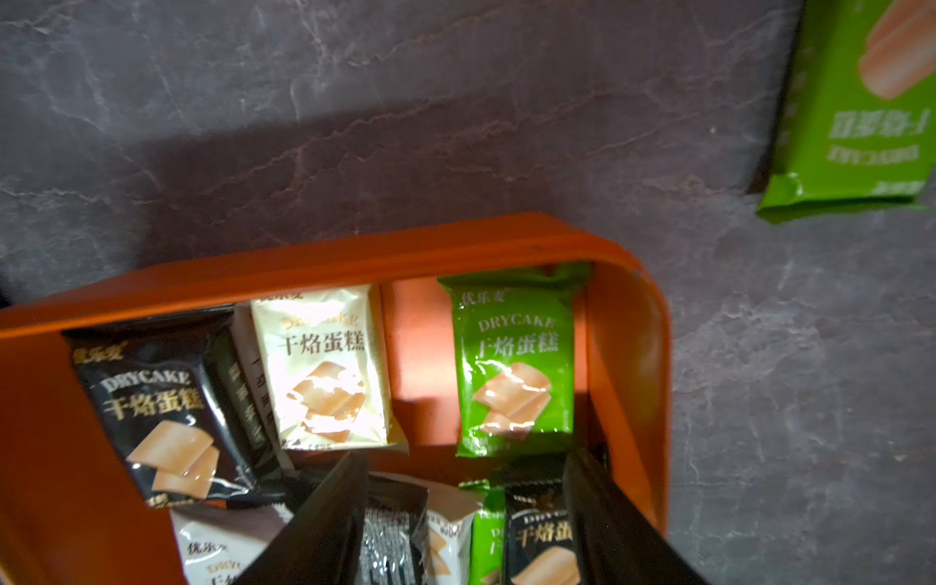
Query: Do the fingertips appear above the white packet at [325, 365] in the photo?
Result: no
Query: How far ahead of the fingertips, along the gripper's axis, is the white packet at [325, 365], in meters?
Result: approximately 0.032 m
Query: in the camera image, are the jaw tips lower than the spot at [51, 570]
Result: no
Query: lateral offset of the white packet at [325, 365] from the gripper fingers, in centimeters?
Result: left by 5.1 cm
